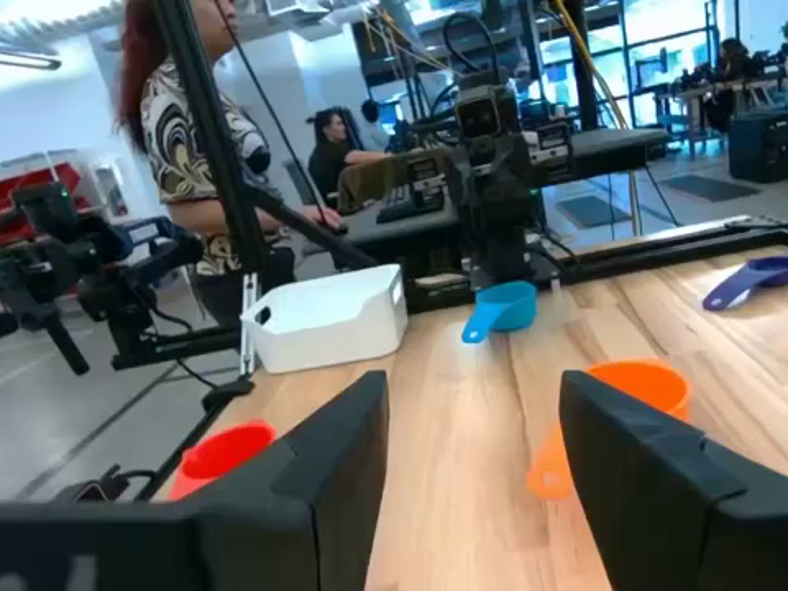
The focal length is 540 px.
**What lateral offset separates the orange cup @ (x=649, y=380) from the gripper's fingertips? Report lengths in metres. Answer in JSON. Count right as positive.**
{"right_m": 0.15}

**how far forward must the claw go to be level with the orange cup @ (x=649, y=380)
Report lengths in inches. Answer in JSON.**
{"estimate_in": 10}

